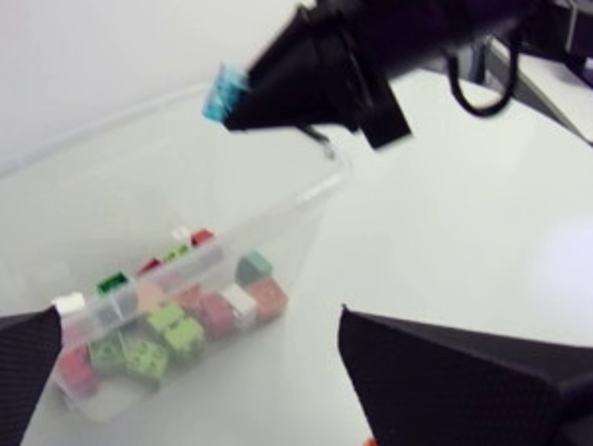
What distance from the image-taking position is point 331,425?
1.202 ft

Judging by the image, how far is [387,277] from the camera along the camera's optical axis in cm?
50.3

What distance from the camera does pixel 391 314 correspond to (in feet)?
1.52

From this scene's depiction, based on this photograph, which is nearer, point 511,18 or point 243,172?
point 511,18

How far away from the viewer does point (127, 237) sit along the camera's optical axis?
426mm

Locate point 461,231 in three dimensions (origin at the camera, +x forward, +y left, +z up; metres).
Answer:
(0.576, -0.225, -0.013)

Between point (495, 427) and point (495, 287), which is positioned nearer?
point (495, 427)

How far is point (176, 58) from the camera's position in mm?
715

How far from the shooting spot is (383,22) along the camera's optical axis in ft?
0.71

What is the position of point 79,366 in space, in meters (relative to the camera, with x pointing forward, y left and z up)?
(0.259, 0.139, -0.097)

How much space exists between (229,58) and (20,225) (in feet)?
1.94

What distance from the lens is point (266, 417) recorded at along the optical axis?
0.36 meters

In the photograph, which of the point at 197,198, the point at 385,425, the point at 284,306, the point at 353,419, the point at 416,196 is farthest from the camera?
the point at 416,196

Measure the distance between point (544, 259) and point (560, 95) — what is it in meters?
0.73

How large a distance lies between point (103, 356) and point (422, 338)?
0.829ft

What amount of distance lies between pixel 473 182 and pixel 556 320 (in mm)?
262

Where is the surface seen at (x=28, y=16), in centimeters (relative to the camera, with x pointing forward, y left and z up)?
(47.1, 34.5, 27.9)

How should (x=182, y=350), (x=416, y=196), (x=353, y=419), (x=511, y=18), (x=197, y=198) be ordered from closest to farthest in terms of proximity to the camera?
(x=511, y=18) → (x=182, y=350) → (x=353, y=419) → (x=197, y=198) → (x=416, y=196)

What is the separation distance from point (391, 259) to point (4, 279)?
0.41 meters

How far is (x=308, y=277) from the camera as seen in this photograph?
0.49 m

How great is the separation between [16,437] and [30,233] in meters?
0.32

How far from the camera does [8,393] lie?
0.223ft

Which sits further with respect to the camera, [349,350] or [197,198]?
[197,198]
